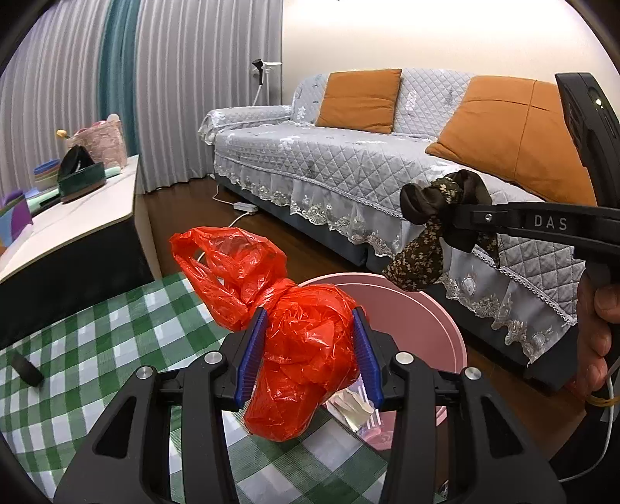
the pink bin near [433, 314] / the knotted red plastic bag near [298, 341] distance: 26.5 cm
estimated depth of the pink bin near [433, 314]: 29.1 cm
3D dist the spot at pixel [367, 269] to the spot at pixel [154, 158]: 192.3 cm
